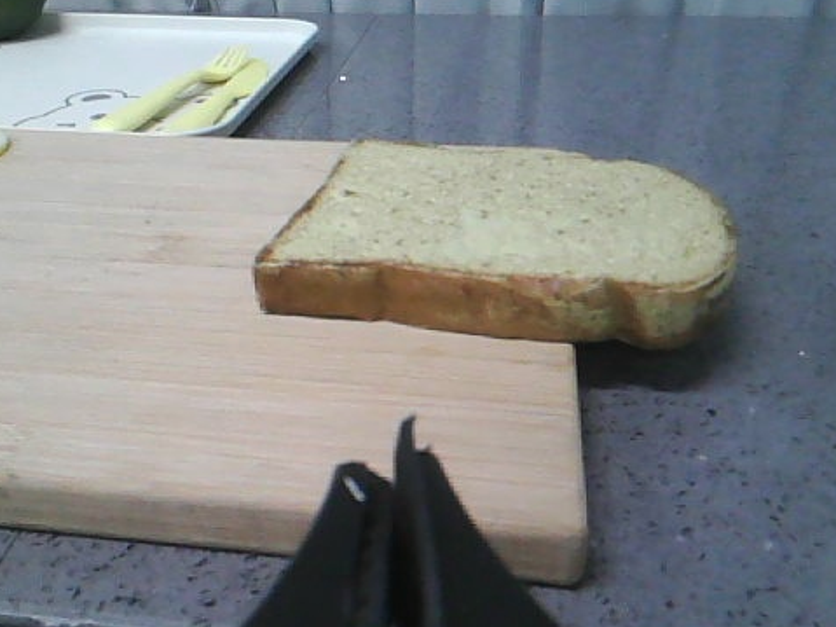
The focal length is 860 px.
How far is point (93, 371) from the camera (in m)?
0.242
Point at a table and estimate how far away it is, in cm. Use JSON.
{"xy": [800, 468], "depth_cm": 22.5}
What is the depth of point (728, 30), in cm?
66.0
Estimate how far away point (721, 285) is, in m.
0.248
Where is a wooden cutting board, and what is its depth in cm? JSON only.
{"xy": [82, 329], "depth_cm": 26.1}
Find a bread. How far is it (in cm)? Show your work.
Position in the image: (501, 238)
Edge pixels: (284, 226), (735, 258)
Span in pixels = √((735 − 284)² + (258 − 226)²) = 452 px
Actual span ≈ 14.0 cm
Distance = focal length × actual span ÷ span in pixels = 860 × 14.0 ÷ 452 = 26.6 cm
